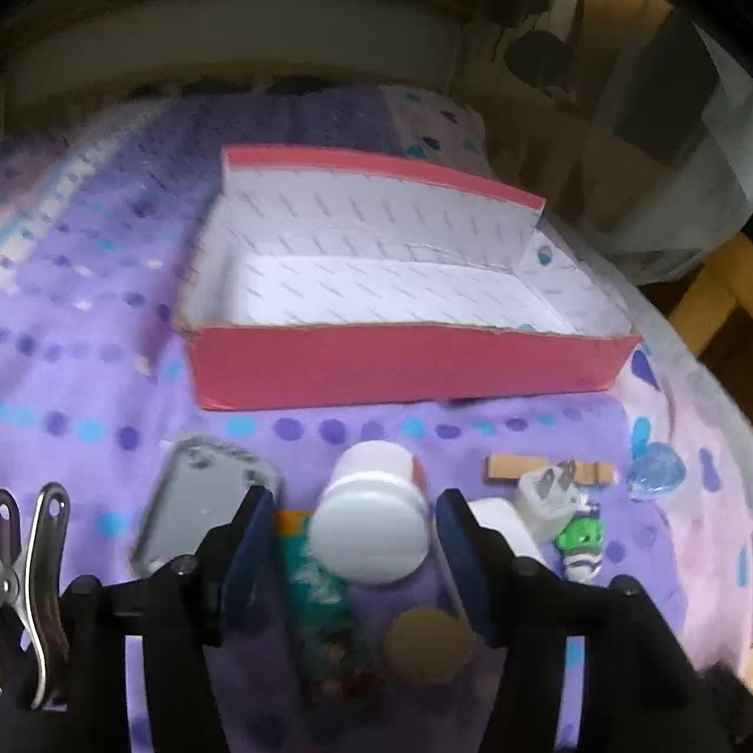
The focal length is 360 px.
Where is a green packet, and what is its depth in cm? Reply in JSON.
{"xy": [321, 595], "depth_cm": 11.8}
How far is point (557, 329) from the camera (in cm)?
27.7
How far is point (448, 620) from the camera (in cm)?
11.3
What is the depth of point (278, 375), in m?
0.154
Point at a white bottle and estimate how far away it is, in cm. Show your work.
Position in the image: (368, 530)
Endpoints: (311, 517), (429, 510)
Span in the image = √((429 − 311)² + (517 − 510)²) = 118 px
Physical span ≈ 4.0 cm
Distance = focal length × physical span ÷ span in the image = 360 × 4.0 ÷ 118 = 12.2 cm
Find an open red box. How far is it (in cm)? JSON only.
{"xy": [409, 365], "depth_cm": 16.4}
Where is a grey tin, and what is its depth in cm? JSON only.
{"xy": [203, 507], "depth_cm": 12.8}
